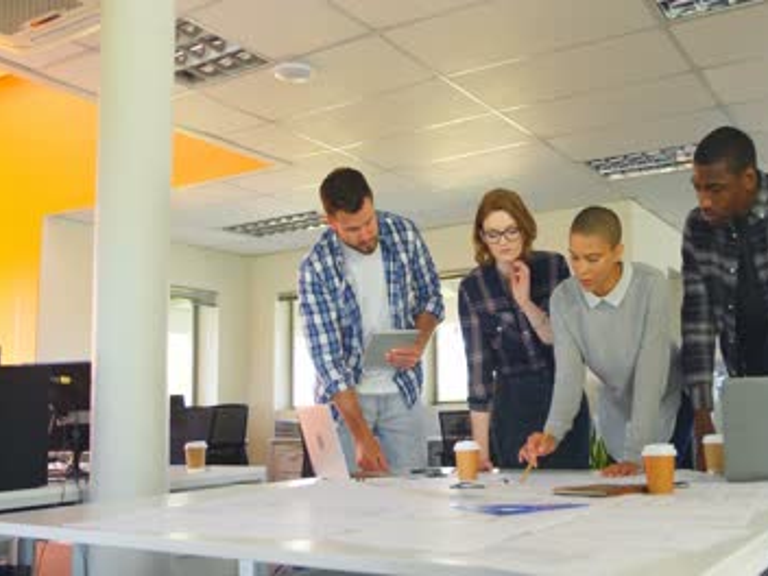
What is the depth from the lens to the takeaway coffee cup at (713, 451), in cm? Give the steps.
Edge pixels: (712, 433), (713, 474)
Physical span across the view ≈ 8.6 cm
Span in the image = √((713 − 712)² + (474 − 433)²) = 41 px
Focal length ≈ 870 px
Distance from the camera = focal length × physical span ÷ span in the image = 870 × 8.6 ÷ 41 = 182.5 cm
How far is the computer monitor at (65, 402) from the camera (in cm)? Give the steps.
Edge pixels: (73, 361), (73, 453)
Physical span across the view ≈ 33.0 cm
Span in the image = 453 − 361 = 92 px
Distance from the camera = focal length × physical span ÷ span in the image = 870 × 33.0 ÷ 92 = 312.1 cm
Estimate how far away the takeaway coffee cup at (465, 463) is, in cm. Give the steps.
Edge pixels: (467, 439), (467, 482)
Physical span across the view ≈ 9.3 cm
Span in the image = 482 − 439 = 43 px
Distance from the camera = focal length × physical span ÷ span in the image = 870 × 9.3 ÷ 43 = 188.2 cm
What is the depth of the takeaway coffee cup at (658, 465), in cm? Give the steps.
Edge pixels: (659, 443), (658, 494)
Physical span across the view ≈ 9.0 cm
Span in the image = √((659 − 658)² + (494 − 443)²) = 51 px
Distance from the camera = focal length × physical span ÷ span in the image = 870 × 9.0 ÷ 51 = 153.5 cm
